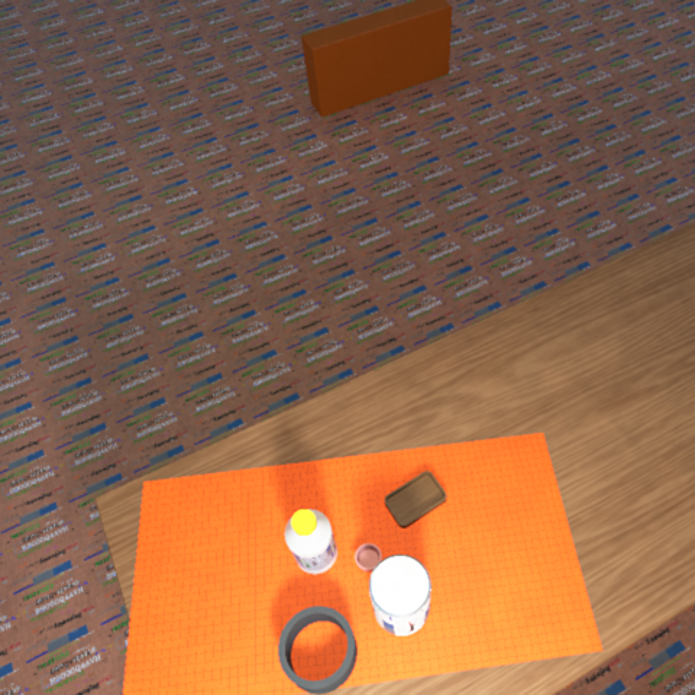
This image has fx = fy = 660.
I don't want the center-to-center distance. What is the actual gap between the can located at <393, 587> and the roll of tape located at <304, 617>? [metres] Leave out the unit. 0.034
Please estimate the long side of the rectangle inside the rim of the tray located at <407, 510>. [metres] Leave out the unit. 0.075
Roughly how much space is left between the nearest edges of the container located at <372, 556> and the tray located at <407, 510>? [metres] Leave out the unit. 0.045
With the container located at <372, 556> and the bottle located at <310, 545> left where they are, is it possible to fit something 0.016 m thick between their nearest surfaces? yes
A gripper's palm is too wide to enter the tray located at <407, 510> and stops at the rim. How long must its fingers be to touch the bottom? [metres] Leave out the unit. 0.008
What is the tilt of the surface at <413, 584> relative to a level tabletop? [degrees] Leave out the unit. 0
